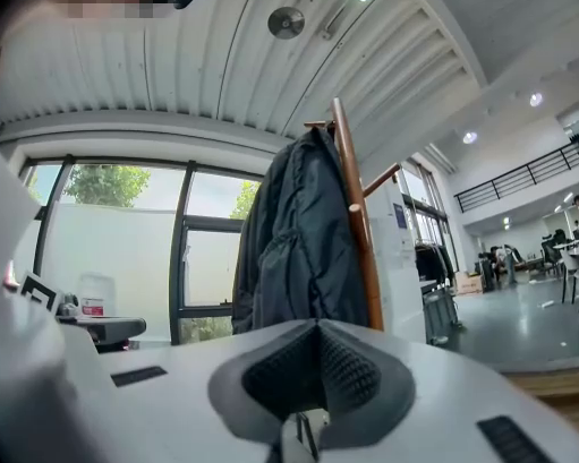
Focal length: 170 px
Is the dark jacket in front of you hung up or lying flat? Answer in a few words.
Hung up.
Give me the range from the camera to pixel (351, 199). Tell me briefly.
In camera coordinates, pixel (351, 199) has a depth of 0.29m.
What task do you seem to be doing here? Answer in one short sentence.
I may be about to handle the clothing on the wooden stand, but a single photo doesn't make the task certain.
Let me know the depth of the rack pole at pixel (355, 228). Answer in a sentence.
The rack pole at pixel (355, 228) is at a depth of 0.24m.
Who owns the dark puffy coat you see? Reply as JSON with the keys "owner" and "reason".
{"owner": null, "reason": "The photo doesn't show who the coat belongs to."}
What is the direct line distance between the rack pole at pixel (355, 228) and pixel (351, 199)? Answer in a sentence.
Measured point to point, the rack pole at pixel (355, 228) and pixel (351, 199) are 0.08m apart.
Between pixel (394, 264) and pixel (389, 153), which is at greater depth? Answer in a sentence.
Depth comparison of pixel (394, 264) and pixel (389, 153): the farther is pixel (389, 153).
